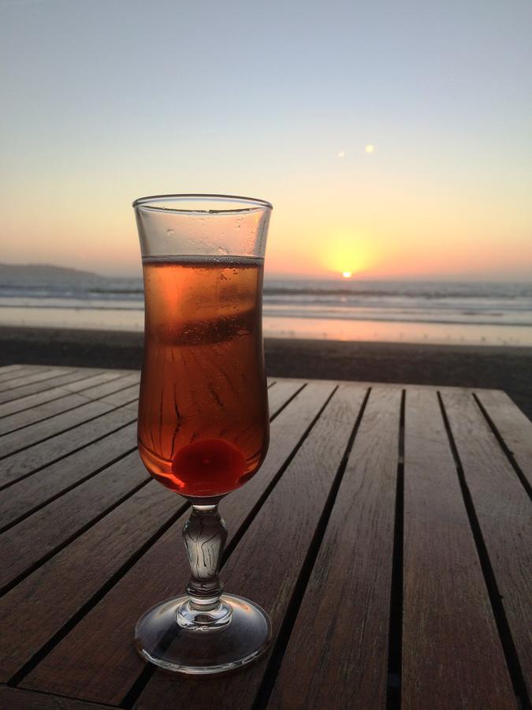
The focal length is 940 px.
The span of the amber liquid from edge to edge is 5.4 cm.
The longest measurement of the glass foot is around 6.3 cm.
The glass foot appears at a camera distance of 43.8 cm.
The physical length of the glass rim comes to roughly 6.1 cm.
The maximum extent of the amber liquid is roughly 10.5 cm.
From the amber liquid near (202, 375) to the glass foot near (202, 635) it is 12.4 cm.
